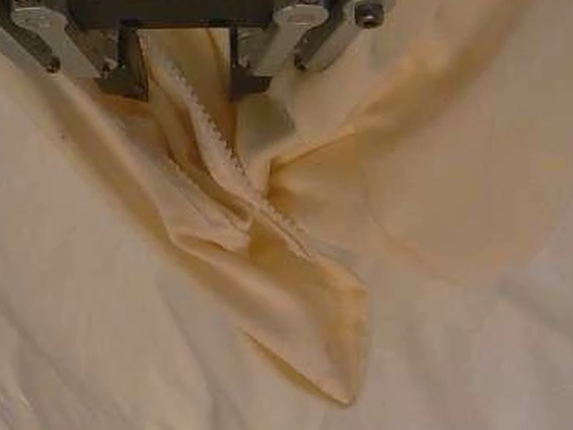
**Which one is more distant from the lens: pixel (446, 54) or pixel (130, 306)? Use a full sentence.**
Of the two, pixel (446, 54) and pixel (130, 306), the farther is pixel (130, 306).

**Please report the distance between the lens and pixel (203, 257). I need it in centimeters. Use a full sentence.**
The depth of pixel (203, 257) is 21.7 centimeters.

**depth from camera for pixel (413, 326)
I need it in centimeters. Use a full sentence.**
The camera is separated from pixel (413, 326) by 29.4 centimeters.

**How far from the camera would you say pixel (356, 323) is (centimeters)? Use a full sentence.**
Pixel (356, 323) sits 24.2 centimeters from the camera.

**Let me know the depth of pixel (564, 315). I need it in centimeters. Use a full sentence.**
The z-distance from the camera to pixel (564, 315) is 24.7 centimeters.

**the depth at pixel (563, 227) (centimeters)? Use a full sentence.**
Along the camera's viewing axis, pixel (563, 227) is 22.6 centimeters out.

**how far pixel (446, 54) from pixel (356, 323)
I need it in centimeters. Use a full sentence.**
A straight line from pixel (446, 54) to pixel (356, 323) would be 10.7 centimeters long.

